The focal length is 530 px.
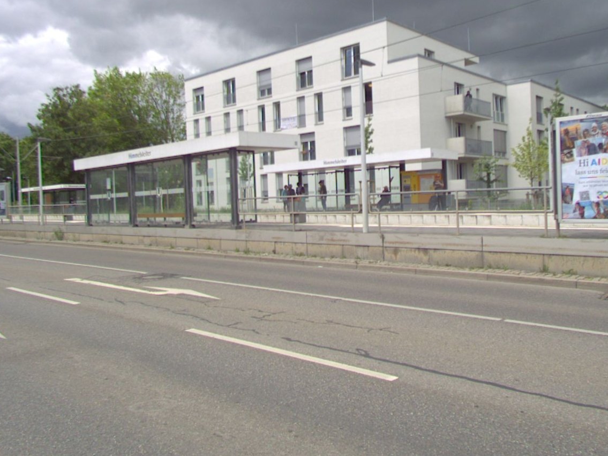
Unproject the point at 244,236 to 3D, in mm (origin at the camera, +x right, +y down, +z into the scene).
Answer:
(-1688, 231, 15433)

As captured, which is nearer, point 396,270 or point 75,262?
point 396,270

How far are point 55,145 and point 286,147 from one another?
45.8 meters

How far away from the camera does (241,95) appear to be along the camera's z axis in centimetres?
4902

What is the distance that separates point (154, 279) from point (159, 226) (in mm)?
8242

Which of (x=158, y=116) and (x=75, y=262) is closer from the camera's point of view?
(x=75, y=262)

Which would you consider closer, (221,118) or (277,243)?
(277,243)

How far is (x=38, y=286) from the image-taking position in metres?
9.91

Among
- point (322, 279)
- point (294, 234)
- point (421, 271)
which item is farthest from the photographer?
point (294, 234)

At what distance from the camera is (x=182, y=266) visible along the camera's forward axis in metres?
12.9

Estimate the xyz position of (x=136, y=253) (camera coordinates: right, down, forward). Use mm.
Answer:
(-5280, 755, 17289)

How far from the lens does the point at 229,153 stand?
51.6 feet

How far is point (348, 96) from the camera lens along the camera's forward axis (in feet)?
133

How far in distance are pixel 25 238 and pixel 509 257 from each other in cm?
2286

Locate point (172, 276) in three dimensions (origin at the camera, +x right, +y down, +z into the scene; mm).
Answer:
(-2624, 937, 10894)

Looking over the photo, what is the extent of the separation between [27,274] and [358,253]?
286 inches

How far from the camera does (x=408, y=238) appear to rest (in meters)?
11.6

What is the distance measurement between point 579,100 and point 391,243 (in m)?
53.1

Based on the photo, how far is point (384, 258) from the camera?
39.5 feet

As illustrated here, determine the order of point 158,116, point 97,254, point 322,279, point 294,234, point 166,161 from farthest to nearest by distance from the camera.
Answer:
1. point 158,116
2. point 166,161
3. point 97,254
4. point 294,234
5. point 322,279

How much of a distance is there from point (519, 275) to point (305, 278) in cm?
390

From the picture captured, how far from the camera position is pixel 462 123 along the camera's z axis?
41.0m

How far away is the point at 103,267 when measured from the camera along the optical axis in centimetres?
1305
